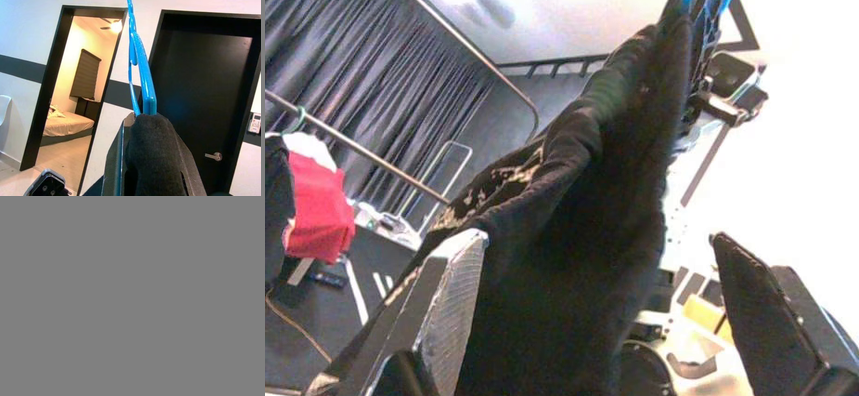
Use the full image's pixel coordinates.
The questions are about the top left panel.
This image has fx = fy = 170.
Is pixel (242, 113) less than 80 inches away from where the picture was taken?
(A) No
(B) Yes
B
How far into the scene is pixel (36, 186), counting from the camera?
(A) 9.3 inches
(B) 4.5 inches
A
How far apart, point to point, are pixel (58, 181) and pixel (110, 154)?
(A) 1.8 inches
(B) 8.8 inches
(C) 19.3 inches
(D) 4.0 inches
B
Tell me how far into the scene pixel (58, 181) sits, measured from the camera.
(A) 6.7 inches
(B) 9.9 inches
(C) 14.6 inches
B
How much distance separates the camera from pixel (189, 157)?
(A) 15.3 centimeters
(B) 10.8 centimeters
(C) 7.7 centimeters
C
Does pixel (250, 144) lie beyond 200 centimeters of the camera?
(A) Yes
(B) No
B
